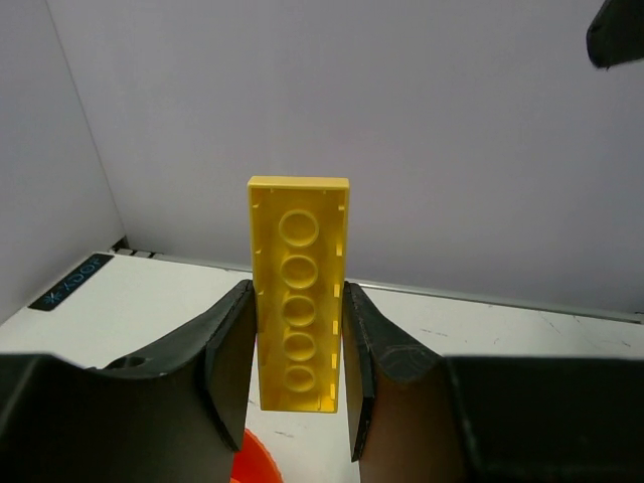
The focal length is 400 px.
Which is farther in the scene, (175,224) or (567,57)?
(175,224)

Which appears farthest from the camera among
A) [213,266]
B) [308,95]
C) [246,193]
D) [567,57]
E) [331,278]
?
[213,266]

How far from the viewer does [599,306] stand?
1.463ft

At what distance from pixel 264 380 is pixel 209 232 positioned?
407 millimetres

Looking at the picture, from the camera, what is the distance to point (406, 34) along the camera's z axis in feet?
1.163

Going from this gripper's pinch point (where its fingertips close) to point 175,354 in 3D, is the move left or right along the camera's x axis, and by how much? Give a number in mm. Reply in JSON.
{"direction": "left", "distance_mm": 23}

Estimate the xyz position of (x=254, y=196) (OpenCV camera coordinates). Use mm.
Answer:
(-19, -15, 122)

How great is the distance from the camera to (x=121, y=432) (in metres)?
0.051

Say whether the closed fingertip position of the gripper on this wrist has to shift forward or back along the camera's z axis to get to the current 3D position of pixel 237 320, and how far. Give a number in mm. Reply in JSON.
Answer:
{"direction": "back", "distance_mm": 43}

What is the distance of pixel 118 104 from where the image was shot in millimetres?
464

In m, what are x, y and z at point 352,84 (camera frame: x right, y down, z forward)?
(0.038, -0.159, 0.387)

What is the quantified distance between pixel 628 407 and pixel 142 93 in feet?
1.667

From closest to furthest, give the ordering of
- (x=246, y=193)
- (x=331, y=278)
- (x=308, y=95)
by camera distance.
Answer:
(x=331, y=278)
(x=308, y=95)
(x=246, y=193)

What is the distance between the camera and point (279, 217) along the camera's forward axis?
0.124m

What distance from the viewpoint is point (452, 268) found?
46.6cm

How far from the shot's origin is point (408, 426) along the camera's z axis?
5.3cm

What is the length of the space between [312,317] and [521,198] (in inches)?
13.86

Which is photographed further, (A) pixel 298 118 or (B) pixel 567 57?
(A) pixel 298 118

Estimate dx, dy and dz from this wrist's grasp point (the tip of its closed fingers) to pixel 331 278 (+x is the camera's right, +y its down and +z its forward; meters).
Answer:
(0.011, -0.006, -0.017)

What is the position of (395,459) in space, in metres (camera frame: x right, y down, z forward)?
(0.013, 0.033, 0.060)

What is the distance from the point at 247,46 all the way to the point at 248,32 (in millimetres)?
13

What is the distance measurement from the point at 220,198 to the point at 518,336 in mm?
368

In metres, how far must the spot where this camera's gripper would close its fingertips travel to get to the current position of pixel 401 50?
0.302

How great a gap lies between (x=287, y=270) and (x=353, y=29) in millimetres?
314

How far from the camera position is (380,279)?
498mm

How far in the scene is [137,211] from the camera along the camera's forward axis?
0.547m

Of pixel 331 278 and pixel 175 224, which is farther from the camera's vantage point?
pixel 175 224
